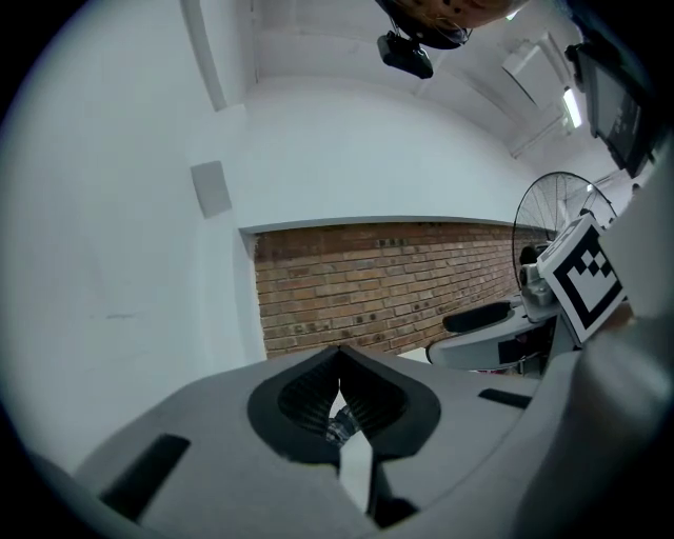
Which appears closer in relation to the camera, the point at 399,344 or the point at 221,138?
the point at 221,138

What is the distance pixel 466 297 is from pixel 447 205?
669mm

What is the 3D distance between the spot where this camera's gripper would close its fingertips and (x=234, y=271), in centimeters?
65.0

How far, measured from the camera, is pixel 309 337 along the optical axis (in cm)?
76.8

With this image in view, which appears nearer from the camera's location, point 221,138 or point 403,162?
point 221,138

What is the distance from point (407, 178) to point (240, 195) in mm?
942

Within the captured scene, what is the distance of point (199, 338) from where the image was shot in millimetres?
457

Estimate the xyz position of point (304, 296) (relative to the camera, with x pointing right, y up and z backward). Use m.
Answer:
(-0.170, -0.142, -0.803)

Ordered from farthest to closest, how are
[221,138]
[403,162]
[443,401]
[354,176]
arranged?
[403,162], [354,176], [221,138], [443,401]

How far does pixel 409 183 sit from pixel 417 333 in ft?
2.990

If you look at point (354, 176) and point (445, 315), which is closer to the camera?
point (354, 176)

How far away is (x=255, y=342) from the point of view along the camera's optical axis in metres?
0.648

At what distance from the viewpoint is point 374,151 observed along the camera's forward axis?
84.6cm

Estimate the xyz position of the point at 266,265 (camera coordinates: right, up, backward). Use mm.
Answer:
(-375, 17, -797)

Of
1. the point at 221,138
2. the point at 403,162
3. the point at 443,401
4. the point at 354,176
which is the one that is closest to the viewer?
the point at 443,401

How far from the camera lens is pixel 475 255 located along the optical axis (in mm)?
1057

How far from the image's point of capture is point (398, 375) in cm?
6.3

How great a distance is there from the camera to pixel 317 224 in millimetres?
781

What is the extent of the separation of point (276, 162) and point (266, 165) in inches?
2.09

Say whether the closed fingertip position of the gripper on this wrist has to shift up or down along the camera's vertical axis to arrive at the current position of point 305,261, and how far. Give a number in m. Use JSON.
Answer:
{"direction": "up", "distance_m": 0.093}

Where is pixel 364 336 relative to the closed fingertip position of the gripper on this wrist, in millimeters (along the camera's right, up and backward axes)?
(139, -313, -704)

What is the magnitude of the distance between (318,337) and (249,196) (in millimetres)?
789

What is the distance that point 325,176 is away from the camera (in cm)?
75.8

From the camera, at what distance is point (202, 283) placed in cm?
53.5

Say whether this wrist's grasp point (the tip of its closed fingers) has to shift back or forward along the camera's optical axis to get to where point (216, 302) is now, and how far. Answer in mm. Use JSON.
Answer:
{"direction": "forward", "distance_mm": 428}

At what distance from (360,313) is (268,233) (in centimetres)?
67.3

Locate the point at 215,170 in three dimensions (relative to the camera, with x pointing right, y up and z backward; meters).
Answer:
(-0.493, 0.399, -0.482)
